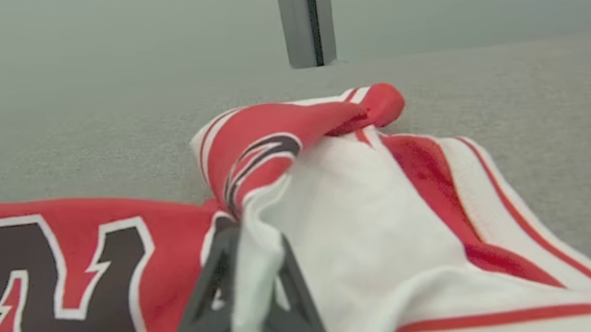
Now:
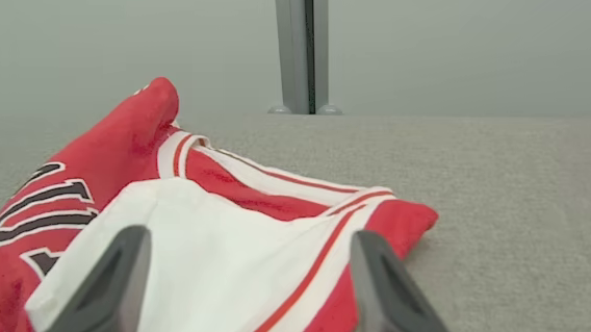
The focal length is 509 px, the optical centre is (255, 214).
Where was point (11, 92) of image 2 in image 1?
[11, 91]
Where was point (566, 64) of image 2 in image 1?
out of view
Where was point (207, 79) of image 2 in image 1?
[207, 50]
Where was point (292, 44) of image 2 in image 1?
[291, 1]
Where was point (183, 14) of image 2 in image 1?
out of view
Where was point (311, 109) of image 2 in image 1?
[319, 68]
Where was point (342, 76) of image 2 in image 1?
[347, 28]
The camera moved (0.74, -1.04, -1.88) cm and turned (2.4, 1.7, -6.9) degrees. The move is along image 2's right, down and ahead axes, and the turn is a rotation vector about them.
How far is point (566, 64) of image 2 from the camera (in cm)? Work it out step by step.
Same point in image 1: out of view, so can't triangulate
Estimated depth ≈ 58.6 cm
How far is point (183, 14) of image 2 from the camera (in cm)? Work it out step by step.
Same point in image 1: out of view, so can't triangulate
Estimated depth ≈ 66.1 cm
